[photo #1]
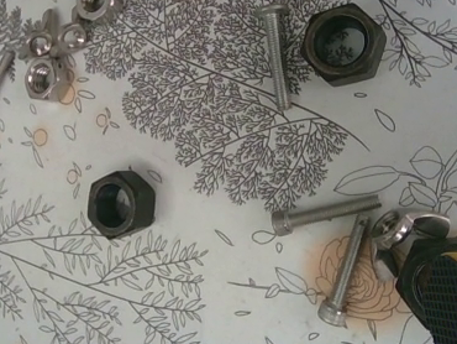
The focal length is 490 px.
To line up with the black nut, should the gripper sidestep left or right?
left
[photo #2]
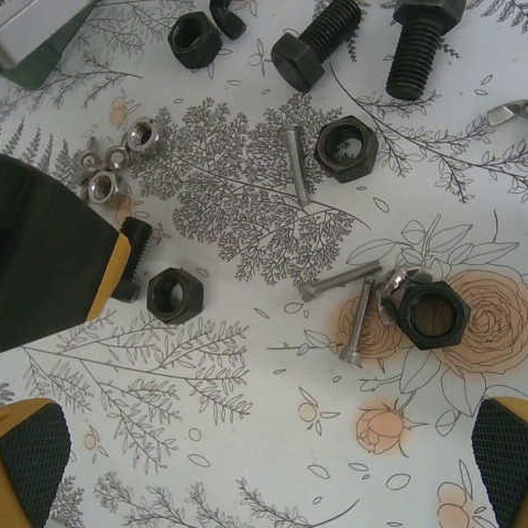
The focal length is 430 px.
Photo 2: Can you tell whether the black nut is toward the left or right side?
right
